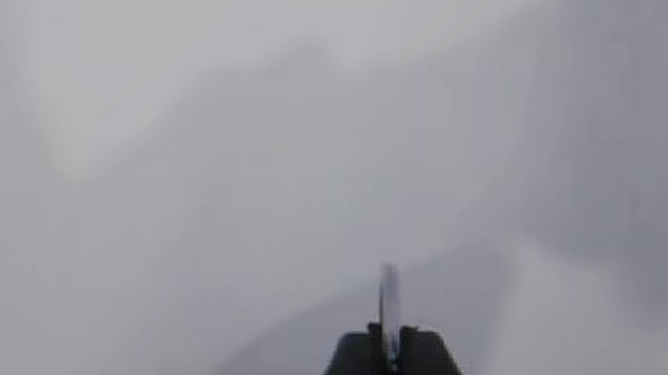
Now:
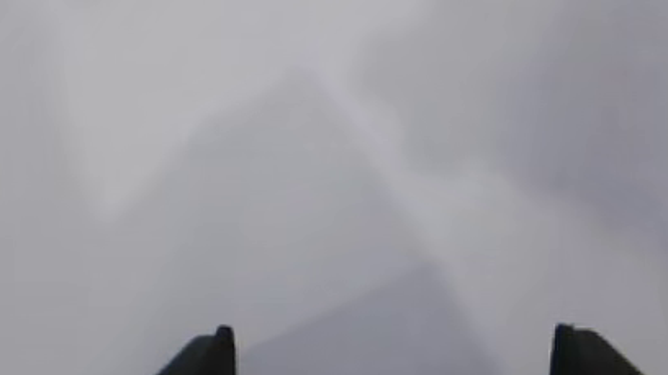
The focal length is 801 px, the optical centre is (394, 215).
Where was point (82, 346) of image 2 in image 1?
[75, 347]
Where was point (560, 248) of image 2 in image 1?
[579, 204]
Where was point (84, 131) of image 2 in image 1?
[72, 125]
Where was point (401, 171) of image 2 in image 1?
[401, 136]
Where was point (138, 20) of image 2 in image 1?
[124, 6]
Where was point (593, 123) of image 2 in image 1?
[608, 67]
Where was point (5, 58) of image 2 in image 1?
out of view
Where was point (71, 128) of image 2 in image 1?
[59, 123]
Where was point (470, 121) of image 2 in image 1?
[473, 77]
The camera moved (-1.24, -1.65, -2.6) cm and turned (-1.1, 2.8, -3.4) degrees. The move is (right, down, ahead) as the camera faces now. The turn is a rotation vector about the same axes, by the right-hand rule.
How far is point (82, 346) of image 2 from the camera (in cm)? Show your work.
Match in image 1: (75, 347)
Lens distortion: small
With the camera's turn undone = (75, 347) rotated by (1.1, -2.8, 3.4) degrees = (23, 313)
Shift in x = 23 - 82 = -59 px
Pixels from centre = 23 - 394 = -371 px
Depth = (focal length · move right - pixels from centre · move ahead) / shift = (801 · (-1.24) - (-371) · (-2.6)) / (-59) = (-993.24 - 964.6) / (-59) = -1957.84 / (-59) = 33.2 cm
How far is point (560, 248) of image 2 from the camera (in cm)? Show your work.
Match in image 1: (579, 204)
Lens distortion: small
With the camera's turn undone = (579, 204) rotated by (1.1, -2.8, 3.4) degrees = (539, 199)
Shift in y = 199 - 248 = -49 px
Pixels from centre = 199 - 215 = -16 px
Depth = (focal length · move down - pixels from centre · move ahead) / shift = (801 · (-1.65) - (-16) · (-2.6)) / (-49) = (-1321.65 - 41.6) / (-49) = -1363.25 / (-49) = 27.8 cm
